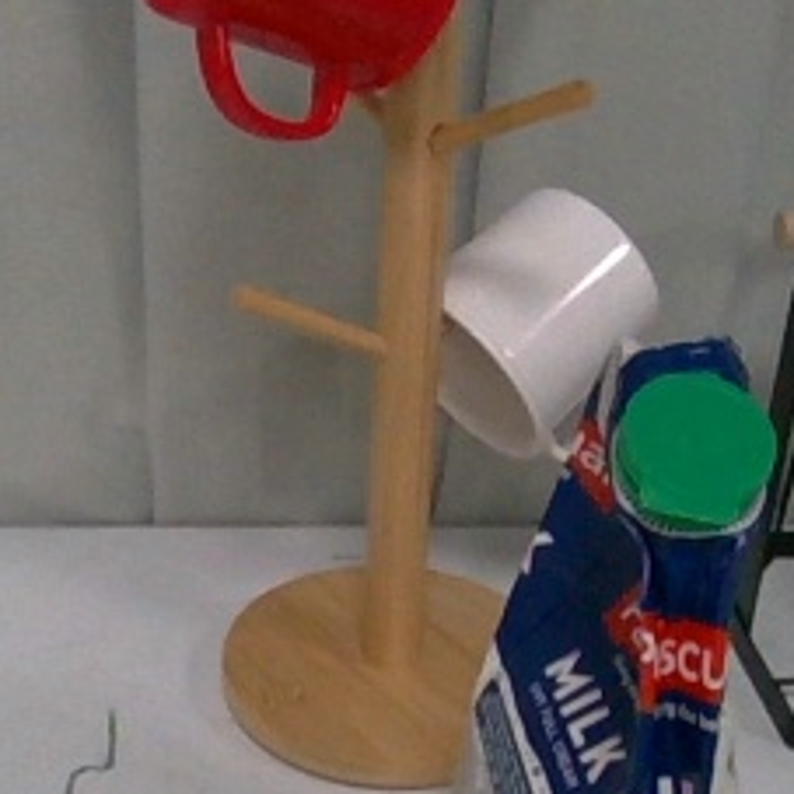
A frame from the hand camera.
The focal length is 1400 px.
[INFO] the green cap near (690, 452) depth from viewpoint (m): 0.265
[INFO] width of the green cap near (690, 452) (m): 0.029
